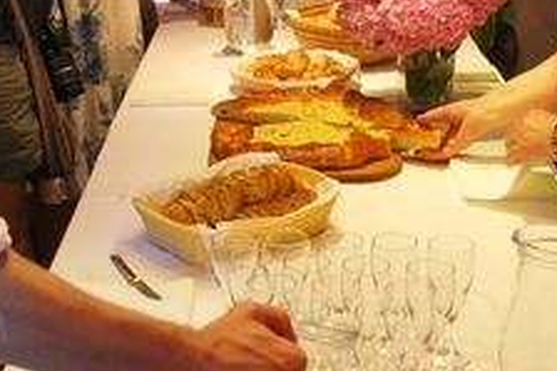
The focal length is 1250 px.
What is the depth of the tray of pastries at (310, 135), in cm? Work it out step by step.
Endpoints: (210, 135), (440, 135)
Real span ≈ 38.7 cm
Span in pixels = 440 - 210 = 230 px
Depth = focal length * real span / span in pixels = 1250 * 38.7 / 230 = 210.3 cm
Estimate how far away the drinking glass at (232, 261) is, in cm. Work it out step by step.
Endpoints: (226, 227), (239, 304)
Real span ≈ 8.5 cm
Span in pixels = sqrt((239 - 226)^2 + (304 - 227)^2) = 78 px
Depth = focal length * real span / span in pixels = 1250 * 8.5 / 78 = 136.2 cm
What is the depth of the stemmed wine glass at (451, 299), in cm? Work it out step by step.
Endpoints: (451, 234), (451, 365)
Real span ≈ 14.2 cm
Span in pixels = 365 - 234 = 131 px
Depth = focal length * real span / span in pixels = 1250 * 14.2 / 131 = 135.5 cm
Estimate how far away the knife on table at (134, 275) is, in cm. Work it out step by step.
Endpoints: (110, 254), (158, 302)
Real span ≈ 8.8 cm
Span in pixels = sqrt((158 - 110)^2 + (302 - 254)^2) = 68 px
Depth = focal length * real span / span in pixels = 1250 * 8.8 / 68 = 161.8 cm
